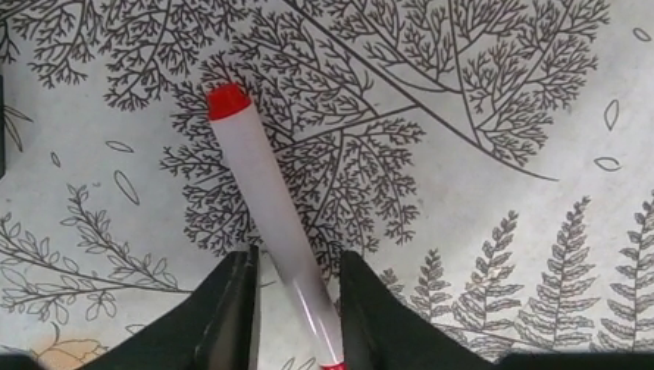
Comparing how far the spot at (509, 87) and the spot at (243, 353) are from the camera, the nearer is the spot at (243, 353).
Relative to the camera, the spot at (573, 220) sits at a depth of 15.7 centimetres.
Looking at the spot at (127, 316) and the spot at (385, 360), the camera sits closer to the spot at (385, 360).
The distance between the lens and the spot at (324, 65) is 13.5 centimetres.
